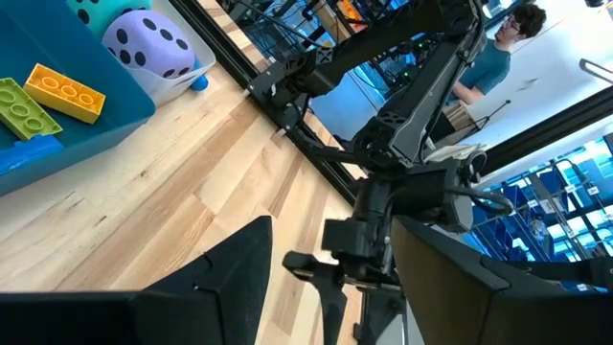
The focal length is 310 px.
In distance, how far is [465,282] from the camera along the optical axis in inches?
2.60

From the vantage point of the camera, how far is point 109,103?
1.172 ft

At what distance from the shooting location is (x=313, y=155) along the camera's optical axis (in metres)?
0.690

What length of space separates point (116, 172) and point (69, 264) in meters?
0.113

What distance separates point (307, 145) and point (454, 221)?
1.343 ft

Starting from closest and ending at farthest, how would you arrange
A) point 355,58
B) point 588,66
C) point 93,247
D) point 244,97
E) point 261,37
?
point 93,247 < point 355,58 < point 244,97 < point 261,37 < point 588,66

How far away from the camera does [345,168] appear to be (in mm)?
757

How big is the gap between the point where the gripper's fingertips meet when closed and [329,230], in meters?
0.205

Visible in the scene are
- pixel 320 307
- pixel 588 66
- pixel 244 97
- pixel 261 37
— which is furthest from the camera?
pixel 588 66

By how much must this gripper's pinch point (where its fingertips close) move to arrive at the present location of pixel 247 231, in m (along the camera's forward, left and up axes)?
(-0.019, 0.028, 0.003)

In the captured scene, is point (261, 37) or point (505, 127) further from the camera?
point (505, 127)

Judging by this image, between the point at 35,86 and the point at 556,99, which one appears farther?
the point at 556,99

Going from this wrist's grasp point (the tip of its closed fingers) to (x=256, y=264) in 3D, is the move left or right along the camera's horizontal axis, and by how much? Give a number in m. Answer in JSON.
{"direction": "left", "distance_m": 0.024}

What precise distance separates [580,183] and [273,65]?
4.700m

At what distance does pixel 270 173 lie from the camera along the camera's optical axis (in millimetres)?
564

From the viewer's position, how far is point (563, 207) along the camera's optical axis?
3.909 metres

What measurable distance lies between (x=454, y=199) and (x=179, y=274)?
0.304m

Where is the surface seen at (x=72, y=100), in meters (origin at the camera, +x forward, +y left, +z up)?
(0.326, 0.251, 0.080)

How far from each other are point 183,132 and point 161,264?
201 millimetres

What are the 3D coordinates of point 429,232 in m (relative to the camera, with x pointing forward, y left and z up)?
(0.090, -0.035, -0.017)

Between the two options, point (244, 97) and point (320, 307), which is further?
point (244, 97)

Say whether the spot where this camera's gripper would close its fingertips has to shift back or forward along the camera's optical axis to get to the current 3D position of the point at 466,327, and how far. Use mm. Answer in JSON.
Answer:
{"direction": "back", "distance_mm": 44}

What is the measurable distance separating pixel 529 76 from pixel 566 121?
13.402ft

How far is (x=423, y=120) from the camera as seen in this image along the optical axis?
0.389m

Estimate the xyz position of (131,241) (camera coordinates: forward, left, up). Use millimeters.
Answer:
(322, 185, -70)

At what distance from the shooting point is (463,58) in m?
0.394

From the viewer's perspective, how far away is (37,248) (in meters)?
0.262
